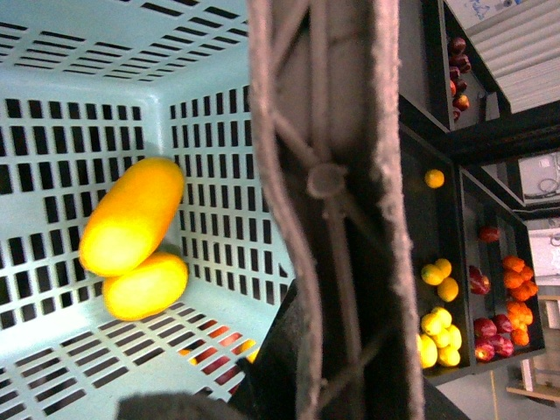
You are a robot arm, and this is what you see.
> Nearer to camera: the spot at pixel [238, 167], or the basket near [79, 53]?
The basket near [79, 53]
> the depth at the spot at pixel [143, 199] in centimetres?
~27.3 cm
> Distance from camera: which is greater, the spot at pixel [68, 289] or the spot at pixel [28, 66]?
The spot at pixel [68, 289]
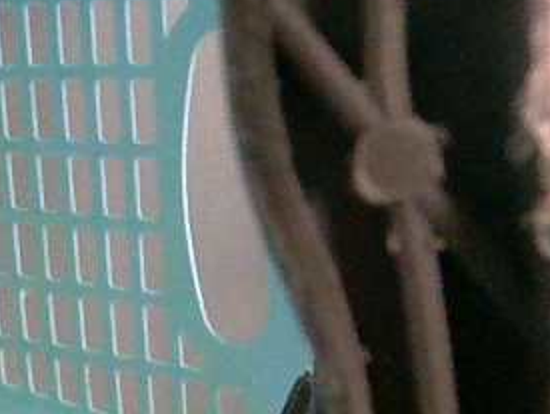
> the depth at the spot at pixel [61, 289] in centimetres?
~30.7 cm
